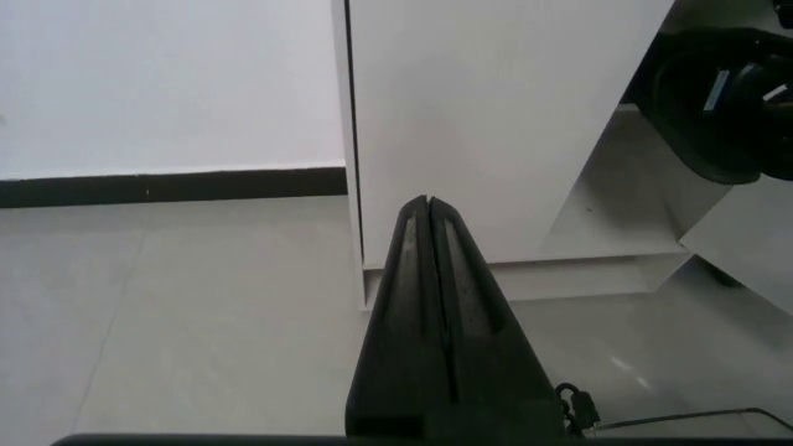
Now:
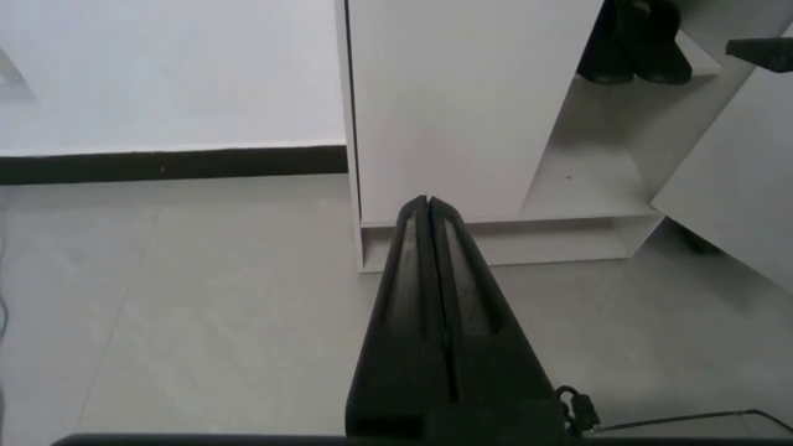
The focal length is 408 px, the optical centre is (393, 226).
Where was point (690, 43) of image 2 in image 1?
hidden
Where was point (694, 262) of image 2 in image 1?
[723, 299]
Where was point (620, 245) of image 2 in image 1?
[643, 281]
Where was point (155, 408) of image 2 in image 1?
out of view
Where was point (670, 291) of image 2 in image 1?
[698, 333]
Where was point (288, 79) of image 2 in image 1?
[282, 99]
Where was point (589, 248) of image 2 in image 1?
[608, 283]
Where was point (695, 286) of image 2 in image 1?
[725, 327]
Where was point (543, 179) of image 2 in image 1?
[562, 212]
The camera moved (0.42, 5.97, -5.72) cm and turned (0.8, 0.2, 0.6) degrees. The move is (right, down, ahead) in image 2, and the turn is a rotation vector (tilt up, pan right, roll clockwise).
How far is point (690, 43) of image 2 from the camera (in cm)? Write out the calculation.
Match in image 1: hidden, so can't triangulate
Depth ≈ 50.0 cm
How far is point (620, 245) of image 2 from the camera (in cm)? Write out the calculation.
Match in image 1: (643, 281)
Lens distortion: small
Without the rotation = (643, 281) rotated by (-0.8, -0.2, -0.6) degrees = (642, 284)
Shift in y = 284 − 245 = 39 px
Pixels from centre = 284 − 226 = 58 px
Depth = (focal length × move down − pixels from centre × move ahead) ÷ shift = (408 × 5.97 − 58 × (-5.72)) ÷ 39 = (2435.76 − (-331.76)) ÷ 39 = 2767.52 ÷ 39 = 71.0 cm
